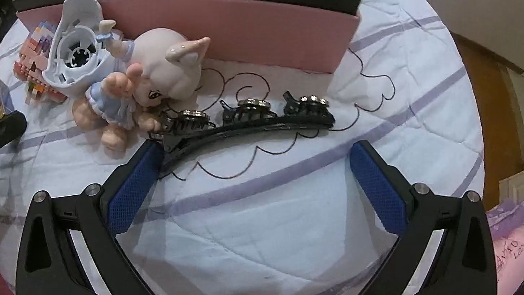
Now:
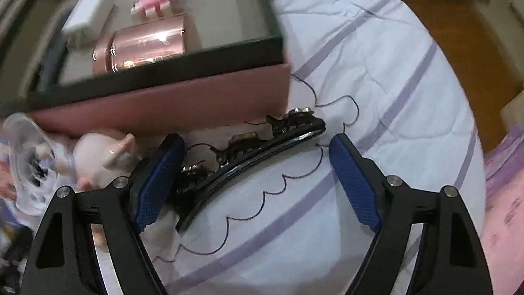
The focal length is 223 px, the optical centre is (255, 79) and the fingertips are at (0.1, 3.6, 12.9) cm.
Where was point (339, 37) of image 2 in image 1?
[388, 31]
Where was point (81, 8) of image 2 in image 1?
out of view
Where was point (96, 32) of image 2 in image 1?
out of view
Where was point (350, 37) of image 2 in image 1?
[398, 34]
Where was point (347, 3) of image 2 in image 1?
[401, 9]
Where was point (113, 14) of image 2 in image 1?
out of view
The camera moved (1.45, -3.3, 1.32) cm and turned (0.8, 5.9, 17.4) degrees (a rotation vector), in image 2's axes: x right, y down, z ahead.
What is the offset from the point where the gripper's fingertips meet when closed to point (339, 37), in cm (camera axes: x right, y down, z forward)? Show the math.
Match in image 1: (388, 31)
Lens distortion: too large to triangulate
Estimated depth ≈ 14.5 cm
Right of the camera ≈ 5.8 cm
Down from the camera ≈ -2.9 cm
From the fingertips = (right, down, depth) − fingertips = (5.8, -2.9, 14.5) − (0.1, 3.6, 12.9) = (5.7, -6.5, 1.6) cm
Between the fingers? no
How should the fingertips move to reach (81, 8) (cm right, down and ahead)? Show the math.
Match in image 1: out of view, so can't triangulate
Estimated depth ≈ 15.6 cm
Right of the camera ≈ -16.6 cm
Down from the camera ≈ -6.8 cm
From the fingertips = (right, down, depth) − fingertips = (-16.6, -6.8, 15.6) − (0.1, 3.6, 12.9) = (-16.7, -10.4, 2.7) cm
Between the fingers? no
